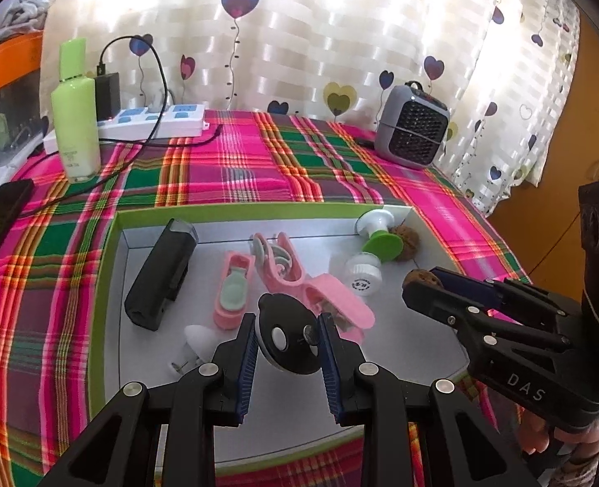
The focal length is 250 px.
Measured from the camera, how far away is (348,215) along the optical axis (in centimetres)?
20.0

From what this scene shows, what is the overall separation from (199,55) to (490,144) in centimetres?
88.2

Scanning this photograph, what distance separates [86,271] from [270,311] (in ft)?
0.448

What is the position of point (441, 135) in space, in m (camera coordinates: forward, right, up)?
(0.349, 0.237, 0.181)

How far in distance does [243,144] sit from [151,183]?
0.444 ft

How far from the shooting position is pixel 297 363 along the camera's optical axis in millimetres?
102

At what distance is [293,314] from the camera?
4.52 inches

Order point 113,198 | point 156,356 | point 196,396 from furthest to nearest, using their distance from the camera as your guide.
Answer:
1. point 113,198
2. point 156,356
3. point 196,396

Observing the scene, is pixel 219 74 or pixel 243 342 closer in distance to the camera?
pixel 243 342

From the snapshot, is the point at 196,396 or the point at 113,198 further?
the point at 113,198

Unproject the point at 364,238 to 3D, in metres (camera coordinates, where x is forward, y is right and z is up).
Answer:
(0.214, 0.056, 0.005)

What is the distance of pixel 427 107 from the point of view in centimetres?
31.4

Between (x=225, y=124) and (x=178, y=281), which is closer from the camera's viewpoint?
(x=178, y=281)

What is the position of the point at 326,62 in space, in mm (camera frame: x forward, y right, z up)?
(407, 58, 356)

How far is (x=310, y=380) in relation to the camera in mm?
127

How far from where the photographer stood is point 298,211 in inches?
7.08

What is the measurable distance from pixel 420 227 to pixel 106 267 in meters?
0.237

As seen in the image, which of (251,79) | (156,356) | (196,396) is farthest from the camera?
(251,79)

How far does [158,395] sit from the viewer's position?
62 millimetres

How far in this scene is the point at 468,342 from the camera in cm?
9.4

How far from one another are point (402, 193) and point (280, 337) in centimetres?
27.9

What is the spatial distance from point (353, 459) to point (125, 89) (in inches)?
22.68

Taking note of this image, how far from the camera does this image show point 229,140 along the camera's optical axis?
0.305 metres
